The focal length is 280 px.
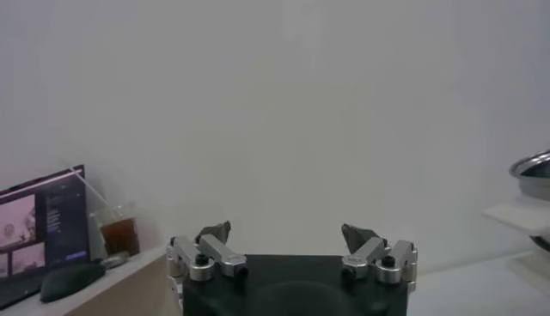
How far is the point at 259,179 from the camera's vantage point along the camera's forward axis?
26.03 inches

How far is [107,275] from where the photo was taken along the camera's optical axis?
528 millimetres

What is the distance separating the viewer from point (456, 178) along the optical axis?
22.67 inches

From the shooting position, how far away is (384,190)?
0.604m

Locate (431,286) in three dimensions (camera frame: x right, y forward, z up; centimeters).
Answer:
(29.2, 52.4, -23.1)

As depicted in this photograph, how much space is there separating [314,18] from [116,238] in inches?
26.82

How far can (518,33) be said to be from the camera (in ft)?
1.839

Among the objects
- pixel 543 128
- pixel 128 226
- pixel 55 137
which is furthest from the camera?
pixel 55 137

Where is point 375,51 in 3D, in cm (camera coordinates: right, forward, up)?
(21.8, 60.9, 23.9)

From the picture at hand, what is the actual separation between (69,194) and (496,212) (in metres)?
0.895

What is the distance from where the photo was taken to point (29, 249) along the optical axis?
730 mm

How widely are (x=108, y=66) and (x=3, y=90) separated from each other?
1.186 ft

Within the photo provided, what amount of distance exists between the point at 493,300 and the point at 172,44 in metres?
0.832

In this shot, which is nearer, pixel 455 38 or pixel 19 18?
pixel 455 38

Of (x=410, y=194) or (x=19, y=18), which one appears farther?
(x=19, y=18)

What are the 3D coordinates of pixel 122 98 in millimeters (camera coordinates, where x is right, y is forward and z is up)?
(-400, 739, 169)

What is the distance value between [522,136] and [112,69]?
961 millimetres

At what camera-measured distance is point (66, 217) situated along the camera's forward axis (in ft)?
2.397

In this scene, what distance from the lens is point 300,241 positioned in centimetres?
64.1

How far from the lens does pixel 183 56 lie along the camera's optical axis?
70.2 centimetres

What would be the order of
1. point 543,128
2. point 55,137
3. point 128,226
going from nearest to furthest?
point 543,128 → point 128,226 → point 55,137

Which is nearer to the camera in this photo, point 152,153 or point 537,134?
point 537,134

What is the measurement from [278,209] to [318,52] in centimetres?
36.4
